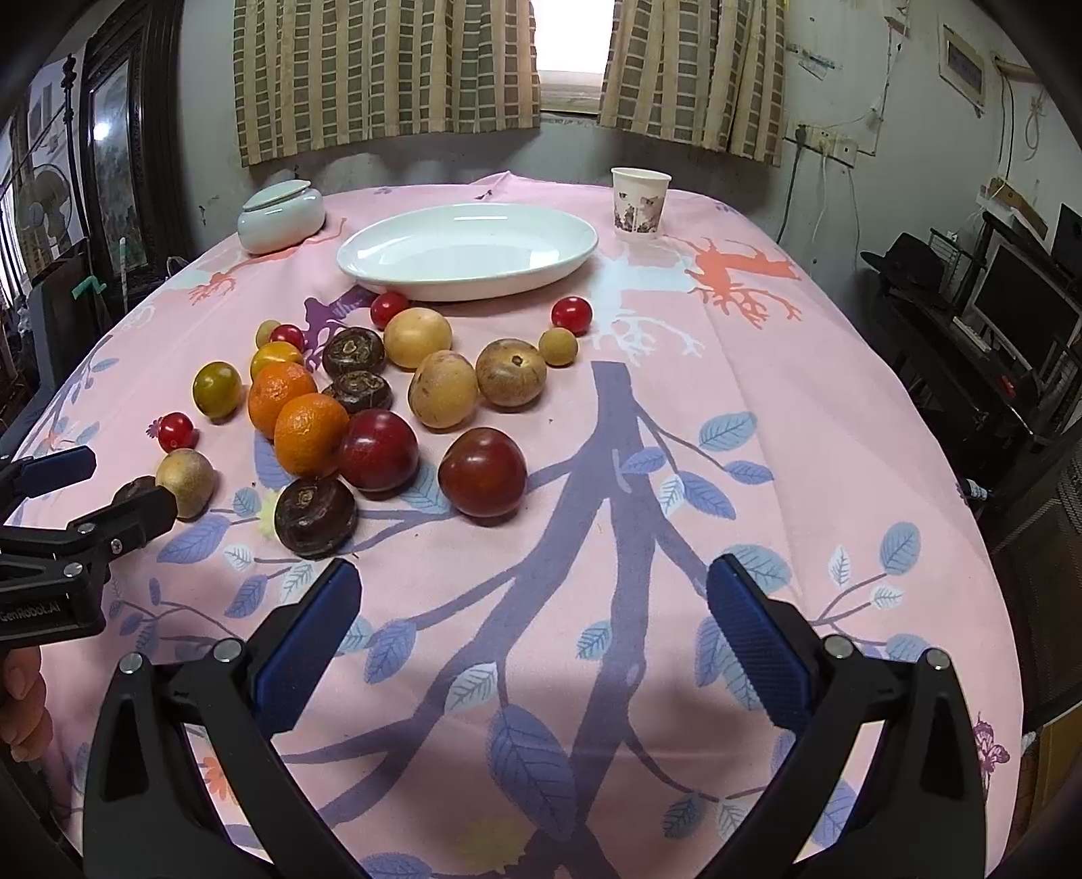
Prompt: Would the white ceramic jar mostly fit inside a crop of the image's right half?
Response: No

Prompt: An arm moving in from the image's left side grabs the first object it reaches horizontally. Which is it, the dark red apple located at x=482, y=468 or the white ceramic jar?
Response: The white ceramic jar

Prompt: In OpenGL-style texture coordinates with v = 0 at the bottom of the image, which has the greater v, the white ceramic jar or the dark red apple?
Response: The white ceramic jar

